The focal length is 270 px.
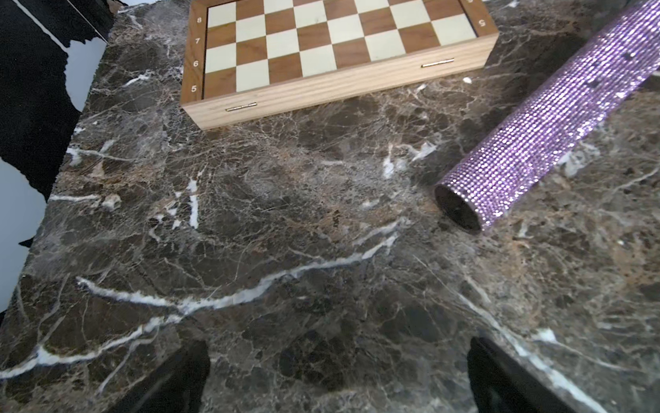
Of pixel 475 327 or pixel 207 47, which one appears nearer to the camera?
pixel 475 327

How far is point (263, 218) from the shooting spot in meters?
0.191

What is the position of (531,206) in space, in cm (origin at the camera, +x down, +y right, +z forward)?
(0.0, 13.0, 17.0)

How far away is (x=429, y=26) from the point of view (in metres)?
0.195

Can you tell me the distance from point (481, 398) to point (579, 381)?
0.092 meters

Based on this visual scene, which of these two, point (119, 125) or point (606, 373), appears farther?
point (119, 125)

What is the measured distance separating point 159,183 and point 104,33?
0.275 metres

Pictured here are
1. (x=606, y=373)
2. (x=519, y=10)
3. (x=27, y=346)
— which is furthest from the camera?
(x=519, y=10)

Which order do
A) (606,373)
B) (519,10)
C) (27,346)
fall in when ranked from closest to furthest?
1. (606,373)
2. (27,346)
3. (519,10)

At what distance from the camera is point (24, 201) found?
0.254m

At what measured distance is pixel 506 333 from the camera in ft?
0.483

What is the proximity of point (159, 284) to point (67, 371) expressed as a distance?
0.069m

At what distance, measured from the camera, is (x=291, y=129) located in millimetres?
216

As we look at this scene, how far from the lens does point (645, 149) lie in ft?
0.566

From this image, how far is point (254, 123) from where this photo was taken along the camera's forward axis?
223 mm

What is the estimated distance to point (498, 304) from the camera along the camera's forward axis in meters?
0.153

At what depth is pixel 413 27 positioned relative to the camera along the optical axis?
7.74 inches

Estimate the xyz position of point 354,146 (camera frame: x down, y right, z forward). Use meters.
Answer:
(-0.043, 0.019, 0.202)

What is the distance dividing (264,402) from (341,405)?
43 mm

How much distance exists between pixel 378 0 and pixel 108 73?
272 millimetres

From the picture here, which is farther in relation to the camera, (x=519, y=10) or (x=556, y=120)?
(x=519, y=10)

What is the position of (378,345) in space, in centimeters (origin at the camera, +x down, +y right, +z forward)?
(7.4, 2.8, 15.3)

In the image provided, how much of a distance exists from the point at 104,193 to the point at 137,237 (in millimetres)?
53
